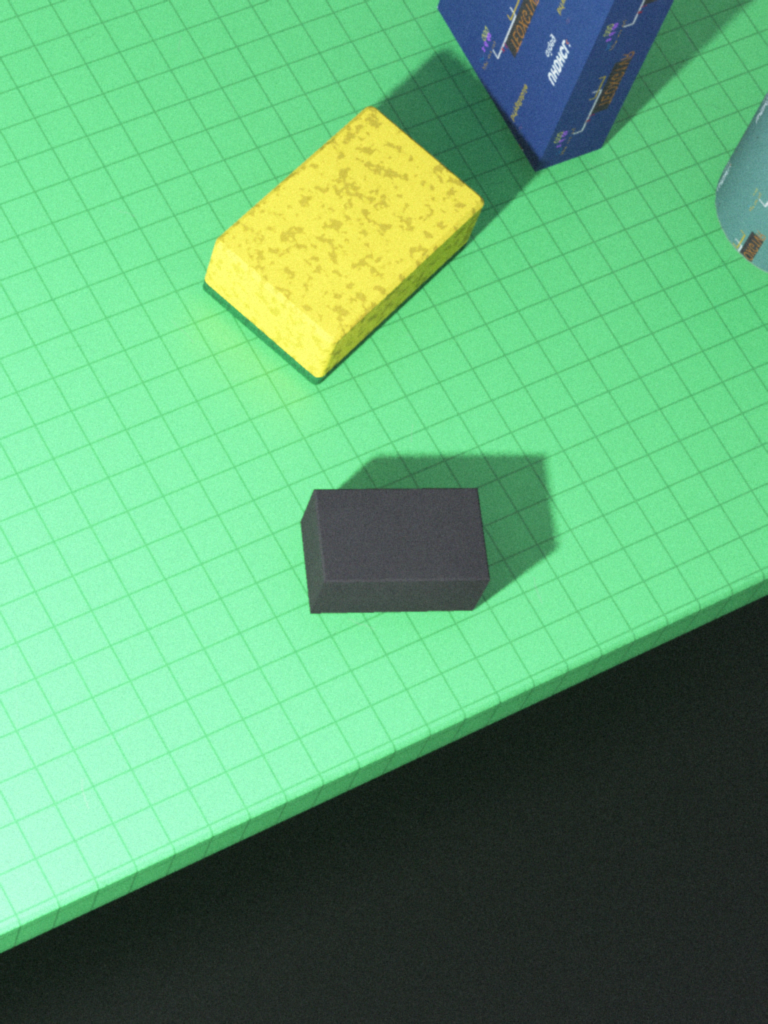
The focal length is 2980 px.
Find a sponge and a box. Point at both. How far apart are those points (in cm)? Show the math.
Sponge: pixel (342, 244), depth ≈ 126.3 cm
Box: pixel (394, 550), depth ≈ 121.2 cm
Difference across the image ≈ 13.1 cm
Depth difference = 126.3 - 121.2 = 5.1 cm
Total distance = √(difference across the image² + depth difference²) = √(13.1² + 5.1²) = 14.1 cm
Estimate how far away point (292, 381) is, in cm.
127.5
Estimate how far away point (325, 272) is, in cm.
125.5
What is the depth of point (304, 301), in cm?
124.7
